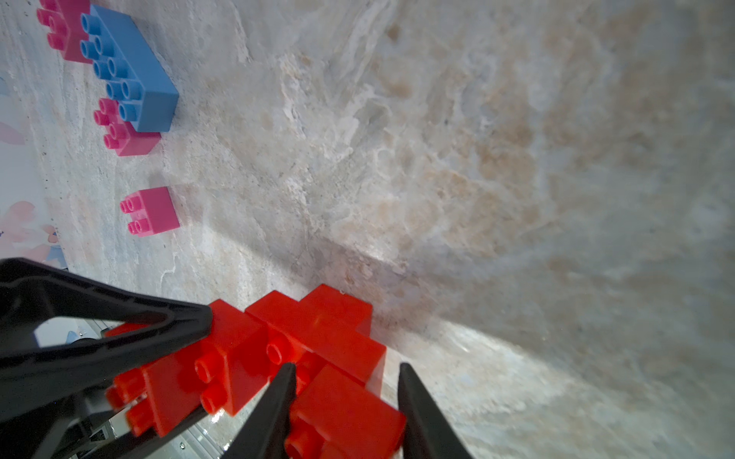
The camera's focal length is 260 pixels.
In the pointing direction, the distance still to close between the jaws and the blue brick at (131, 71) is 10.6 cm.
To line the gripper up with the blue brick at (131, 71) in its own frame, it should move 12.8 cm left and 9.8 cm up.
